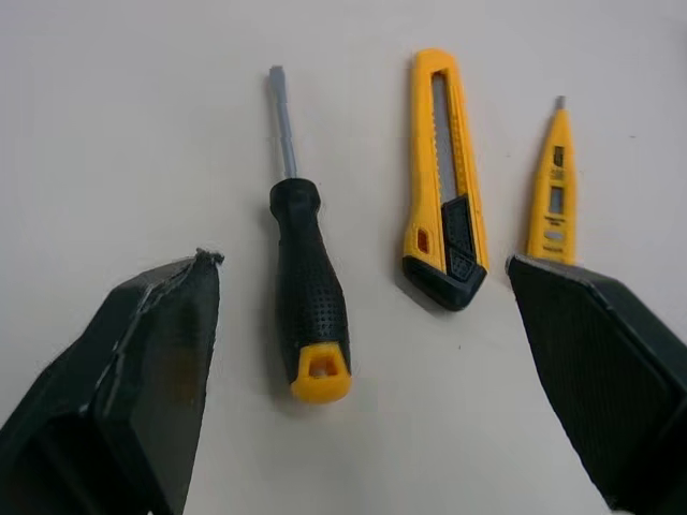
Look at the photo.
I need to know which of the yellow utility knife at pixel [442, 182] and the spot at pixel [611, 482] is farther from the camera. yellow utility knife at pixel [442, 182]
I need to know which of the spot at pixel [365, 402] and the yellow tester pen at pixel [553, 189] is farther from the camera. yellow tester pen at pixel [553, 189]
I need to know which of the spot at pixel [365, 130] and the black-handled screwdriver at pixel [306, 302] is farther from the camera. spot at pixel [365, 130]
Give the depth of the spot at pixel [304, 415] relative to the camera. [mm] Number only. 149
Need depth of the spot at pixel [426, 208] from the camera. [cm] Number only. 17.5
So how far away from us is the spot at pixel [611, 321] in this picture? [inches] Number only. 2.5
